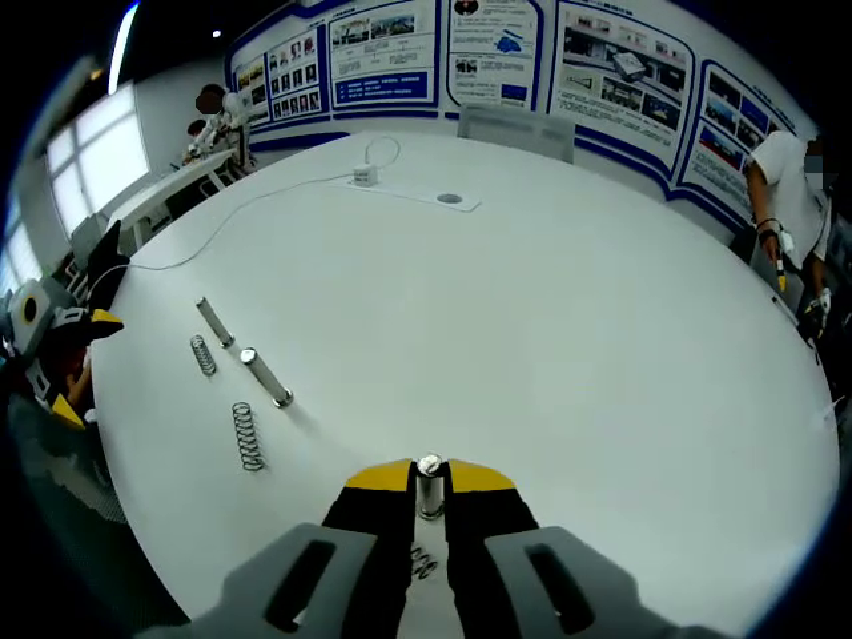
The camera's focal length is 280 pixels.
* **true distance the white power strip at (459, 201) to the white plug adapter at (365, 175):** 7.0 inches.
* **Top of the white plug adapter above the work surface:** 1.5 inches.
